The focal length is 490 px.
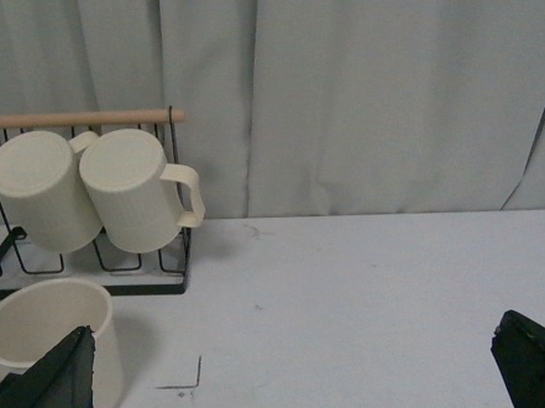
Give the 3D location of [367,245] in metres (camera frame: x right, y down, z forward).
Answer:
(0.114, 0.050, 0.605)

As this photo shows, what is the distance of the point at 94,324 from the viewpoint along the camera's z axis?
0.390 metres

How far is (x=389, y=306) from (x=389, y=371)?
0.090m

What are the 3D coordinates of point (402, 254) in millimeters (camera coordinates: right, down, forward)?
(152, 59, 591)

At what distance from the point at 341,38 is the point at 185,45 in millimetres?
157

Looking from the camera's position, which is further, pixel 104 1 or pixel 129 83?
pixel 129 83

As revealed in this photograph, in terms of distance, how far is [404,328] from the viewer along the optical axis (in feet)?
1.571

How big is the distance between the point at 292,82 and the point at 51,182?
264 mm

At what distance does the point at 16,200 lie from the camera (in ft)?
1.325

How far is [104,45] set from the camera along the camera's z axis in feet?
1.578

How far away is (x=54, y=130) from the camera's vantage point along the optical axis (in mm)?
489

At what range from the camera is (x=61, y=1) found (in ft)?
1.517

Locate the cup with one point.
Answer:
[54,330]

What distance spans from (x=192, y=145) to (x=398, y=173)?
0.841ft

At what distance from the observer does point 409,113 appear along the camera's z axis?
56.9 cm

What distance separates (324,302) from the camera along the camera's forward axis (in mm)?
509

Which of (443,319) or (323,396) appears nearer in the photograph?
(323,396)

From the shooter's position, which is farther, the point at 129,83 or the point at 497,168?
the point at 497,168
